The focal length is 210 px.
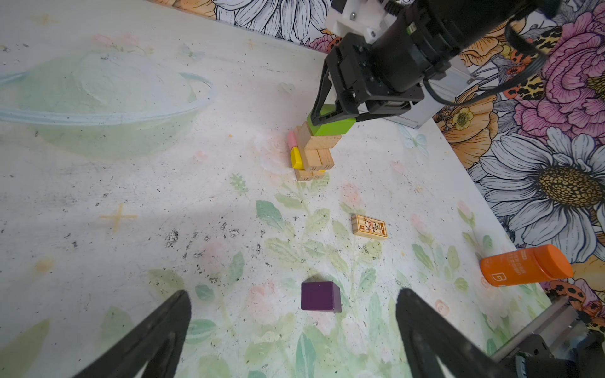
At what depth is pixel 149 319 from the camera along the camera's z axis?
75mm

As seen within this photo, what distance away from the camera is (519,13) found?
14.9 cm

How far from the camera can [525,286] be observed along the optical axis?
0.461m

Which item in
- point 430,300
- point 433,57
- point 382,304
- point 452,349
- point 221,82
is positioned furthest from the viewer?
point 221,82

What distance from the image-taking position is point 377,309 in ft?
0.998

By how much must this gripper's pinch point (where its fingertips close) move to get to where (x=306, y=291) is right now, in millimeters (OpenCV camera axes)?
(15, 80, 178)

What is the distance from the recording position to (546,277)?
35.4cm

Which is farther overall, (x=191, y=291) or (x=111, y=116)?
(x=111, y=116)

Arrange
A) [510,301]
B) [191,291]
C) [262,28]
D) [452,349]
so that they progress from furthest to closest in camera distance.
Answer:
[262,28] → [510,301] → [191,291] → [452,349]

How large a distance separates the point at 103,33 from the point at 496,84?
92.5 cm

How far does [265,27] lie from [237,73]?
8.72 inches

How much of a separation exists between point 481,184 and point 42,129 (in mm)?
948

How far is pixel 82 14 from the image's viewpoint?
347 millimetres

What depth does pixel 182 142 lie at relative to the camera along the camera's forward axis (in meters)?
0.308

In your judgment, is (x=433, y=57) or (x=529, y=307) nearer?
(x=433, y=57)

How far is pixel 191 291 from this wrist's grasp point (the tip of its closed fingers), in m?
0.185

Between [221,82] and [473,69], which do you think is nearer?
[221,82]

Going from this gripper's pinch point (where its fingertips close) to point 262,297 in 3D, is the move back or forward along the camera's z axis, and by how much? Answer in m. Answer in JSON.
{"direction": "forward", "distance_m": 0.160}

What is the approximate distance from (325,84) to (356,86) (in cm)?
5.1

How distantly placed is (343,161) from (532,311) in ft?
1.569

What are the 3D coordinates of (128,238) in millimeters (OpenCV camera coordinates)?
(-180, 58, 229)

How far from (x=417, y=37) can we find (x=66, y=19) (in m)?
0.498

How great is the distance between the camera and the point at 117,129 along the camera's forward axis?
280 mm

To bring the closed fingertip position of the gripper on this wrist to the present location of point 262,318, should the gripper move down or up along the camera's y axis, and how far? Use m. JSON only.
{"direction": "down", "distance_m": 0.095}

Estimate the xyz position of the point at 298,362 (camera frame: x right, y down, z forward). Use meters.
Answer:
(0.004, 0.189, 0.237)

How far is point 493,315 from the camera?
387 mm

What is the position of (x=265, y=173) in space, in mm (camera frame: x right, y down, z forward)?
(-47, -12, 338)
